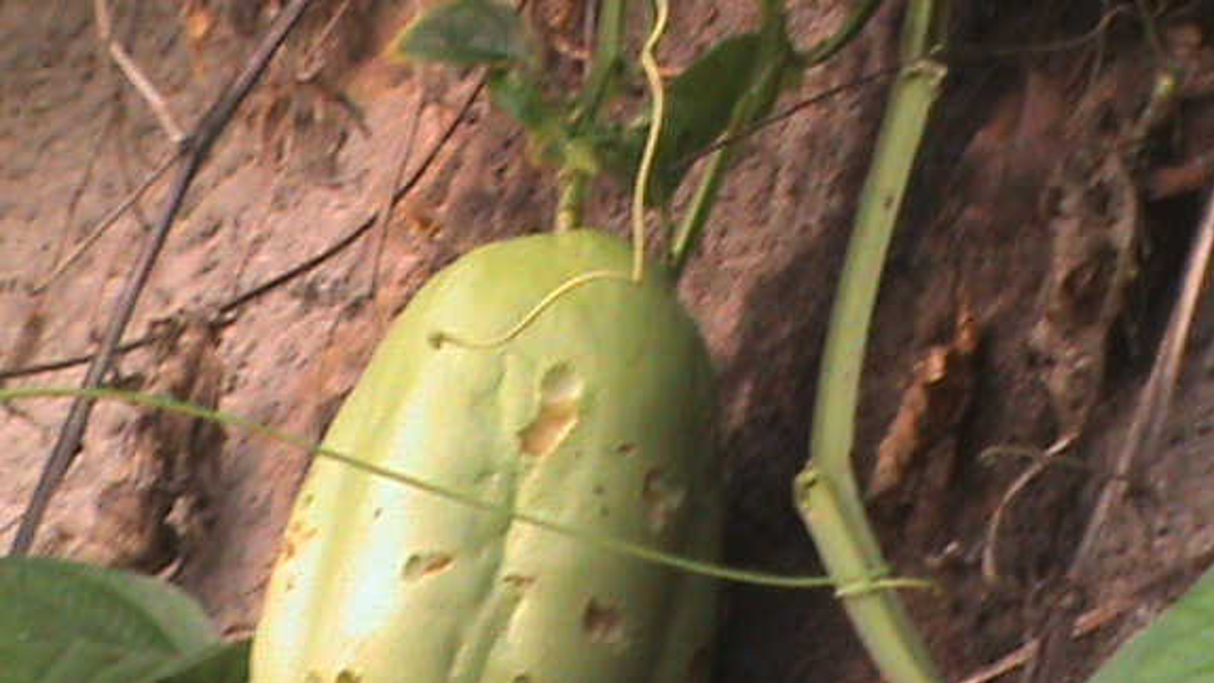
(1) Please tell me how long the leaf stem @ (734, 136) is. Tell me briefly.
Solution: The length of the leaf stem @ (734, 136) is about 82 mm.
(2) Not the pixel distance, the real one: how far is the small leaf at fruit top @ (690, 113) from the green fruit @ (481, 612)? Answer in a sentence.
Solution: The 3D distance between the small leaf at fruit top @ (690, 113) and the green fruit @ (481, 612) comes to 173 mm.
